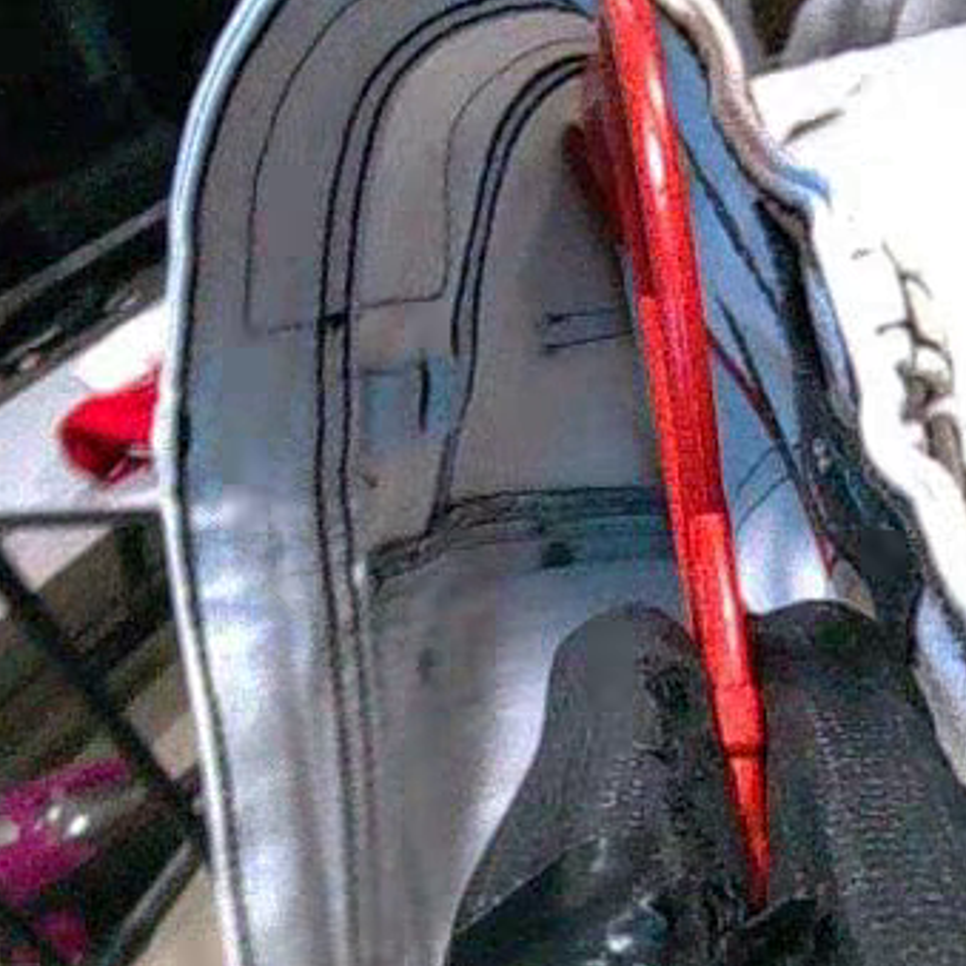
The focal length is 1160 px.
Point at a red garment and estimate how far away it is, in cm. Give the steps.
Position in the image: (104, 434)
Opposite edges: (102, 393), (132, 470)
Apparent size = √((132 − 102)² + (470 − 393)²) = 83 px
Actual size ≈ 5.4 cm
Distance = focal length × actual size ÷ apparent size = 1160 × 5.4 ÷ 83 = 75.5 cm
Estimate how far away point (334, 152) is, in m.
0.145
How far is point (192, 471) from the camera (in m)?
0.153
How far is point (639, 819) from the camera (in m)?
0.064
